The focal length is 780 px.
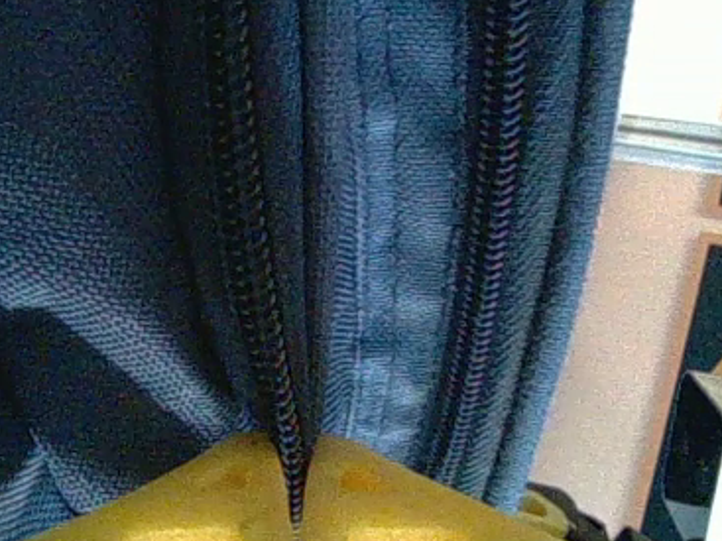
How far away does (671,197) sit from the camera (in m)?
0.882

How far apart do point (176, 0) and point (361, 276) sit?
4.2cm

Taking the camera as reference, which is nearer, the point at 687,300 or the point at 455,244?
the point at 455,244

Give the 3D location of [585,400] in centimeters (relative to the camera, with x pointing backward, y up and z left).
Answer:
(-84.5, -13.1, -22.8)

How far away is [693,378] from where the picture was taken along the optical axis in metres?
0.247

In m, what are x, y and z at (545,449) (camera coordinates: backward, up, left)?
(-0.843, -0.181, -0.186)

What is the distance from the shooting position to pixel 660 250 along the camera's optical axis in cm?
86.9

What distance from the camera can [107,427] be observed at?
0.089 metres

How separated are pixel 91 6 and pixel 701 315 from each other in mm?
857

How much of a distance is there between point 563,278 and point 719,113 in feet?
2.670

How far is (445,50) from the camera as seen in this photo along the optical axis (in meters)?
0.095

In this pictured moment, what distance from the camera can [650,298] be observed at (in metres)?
0.858

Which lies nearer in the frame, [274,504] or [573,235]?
[274,504]

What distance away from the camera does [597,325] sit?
0.863 metres

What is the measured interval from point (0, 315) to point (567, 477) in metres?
0.819

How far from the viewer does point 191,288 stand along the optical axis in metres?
0.087

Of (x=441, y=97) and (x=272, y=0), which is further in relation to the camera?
(x=441, y=97)

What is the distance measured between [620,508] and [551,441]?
3.37 inches

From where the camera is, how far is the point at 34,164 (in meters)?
0.073

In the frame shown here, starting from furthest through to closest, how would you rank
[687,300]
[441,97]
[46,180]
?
[687,300] > [441,97] > [46,180]

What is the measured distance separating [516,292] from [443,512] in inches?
1.52

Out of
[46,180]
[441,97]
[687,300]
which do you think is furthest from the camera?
[687,300]

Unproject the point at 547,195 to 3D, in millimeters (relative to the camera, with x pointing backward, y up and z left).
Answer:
(-103, 10, -24)
